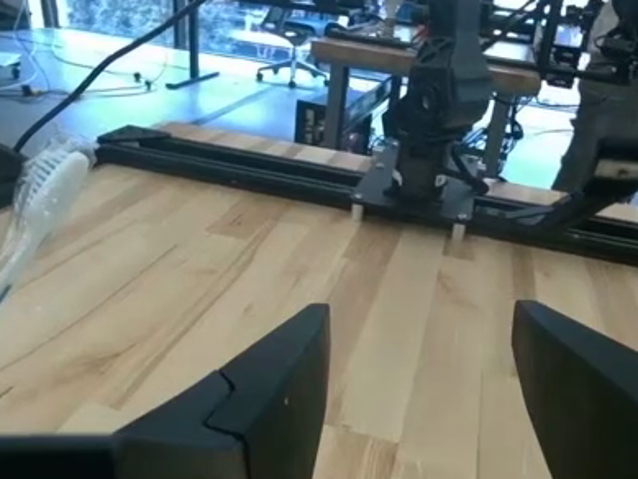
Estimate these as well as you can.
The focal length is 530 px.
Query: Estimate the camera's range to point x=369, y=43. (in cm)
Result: 175.8 cm
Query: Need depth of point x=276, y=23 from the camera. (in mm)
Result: 4124 mm
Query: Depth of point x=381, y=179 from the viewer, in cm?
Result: 58.1 cm
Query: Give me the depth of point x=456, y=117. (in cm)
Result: 48.6 cm
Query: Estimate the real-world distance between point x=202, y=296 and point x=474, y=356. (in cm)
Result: 20.6 cm
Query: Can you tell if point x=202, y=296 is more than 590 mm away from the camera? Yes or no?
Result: No
